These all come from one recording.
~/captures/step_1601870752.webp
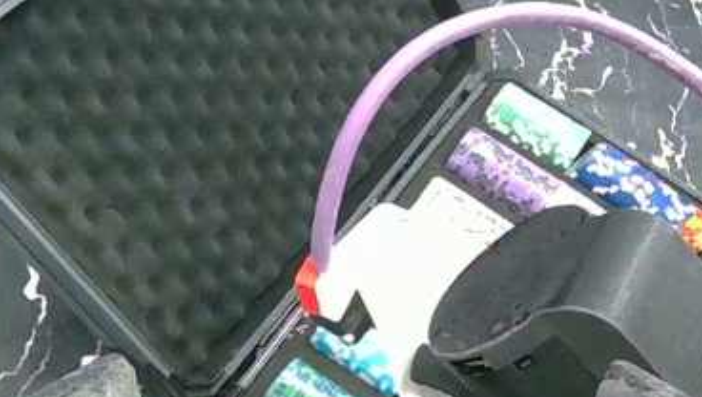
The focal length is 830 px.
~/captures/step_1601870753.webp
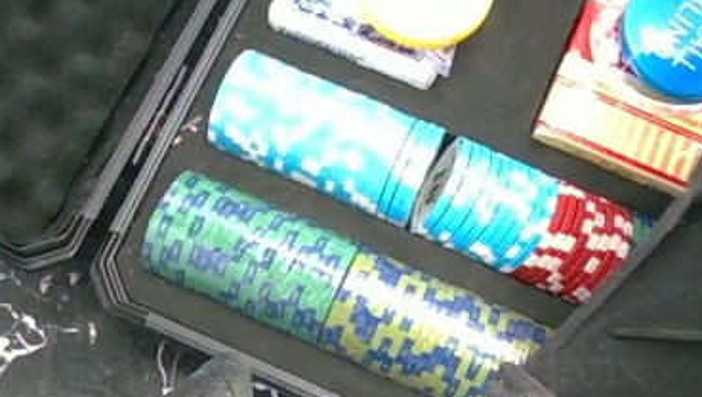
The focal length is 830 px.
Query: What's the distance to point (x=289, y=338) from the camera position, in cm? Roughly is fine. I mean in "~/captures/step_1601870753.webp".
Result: 28 centimetres
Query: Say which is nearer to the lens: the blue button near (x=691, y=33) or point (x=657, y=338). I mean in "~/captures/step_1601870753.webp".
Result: point (x=657, y=338)
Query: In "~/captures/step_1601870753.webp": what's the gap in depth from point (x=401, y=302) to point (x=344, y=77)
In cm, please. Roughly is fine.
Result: 4 centimetres
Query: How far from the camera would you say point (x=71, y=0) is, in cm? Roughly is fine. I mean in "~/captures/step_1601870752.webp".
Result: 42 centimetres
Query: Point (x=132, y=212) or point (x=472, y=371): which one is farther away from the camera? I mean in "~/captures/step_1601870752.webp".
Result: point (x=132, y=212)
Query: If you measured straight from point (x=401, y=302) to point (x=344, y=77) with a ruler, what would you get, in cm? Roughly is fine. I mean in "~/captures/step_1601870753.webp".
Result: 9 centimetres
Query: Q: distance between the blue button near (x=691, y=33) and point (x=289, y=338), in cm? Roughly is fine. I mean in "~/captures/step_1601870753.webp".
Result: 18 centimetres
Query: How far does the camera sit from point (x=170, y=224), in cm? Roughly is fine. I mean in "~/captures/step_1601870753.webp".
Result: 28 centimetres
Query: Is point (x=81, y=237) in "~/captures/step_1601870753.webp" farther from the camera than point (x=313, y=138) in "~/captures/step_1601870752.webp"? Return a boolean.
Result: false
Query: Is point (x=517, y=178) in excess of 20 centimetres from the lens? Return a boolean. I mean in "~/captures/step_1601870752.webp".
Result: true
